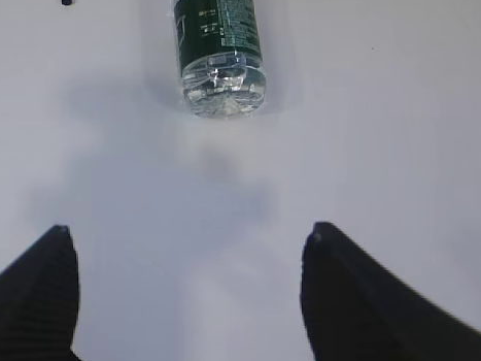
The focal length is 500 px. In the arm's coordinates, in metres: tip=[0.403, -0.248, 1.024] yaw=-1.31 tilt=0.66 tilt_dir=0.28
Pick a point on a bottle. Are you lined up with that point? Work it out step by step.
Bottle: pixel (224, 79)
Going straight down, the gripper lands at: (187, 246)
Offset right in the picture ≈ 0.026 m
Offset up in the picture ≈ 0.108 m
Picture right, in the arm's axes = (cos(yaw), sin(yaw)) = (cos(-1.31), sin(-1.31)) = (0.258, -0.966)
Picture up, in the arm's axes = (-sin(yaw), cos(yaw)) = (0.966, 0.258)
Move = offset right × picture right + offset up × picture up = 0.026 × (0.258, -0.966) + 0.108 × (0.966, 0.258) = (0.111, 0.003) m
New position = tip + move = (0.403, -0.248) + (0.111, 0.003) = (0.514, -0.245) m
Distance to move = √(0.111² + 0.003²) = 0.111 m
Lined up (within 0.02 m)? 0.111 ≥ 0.02, so no
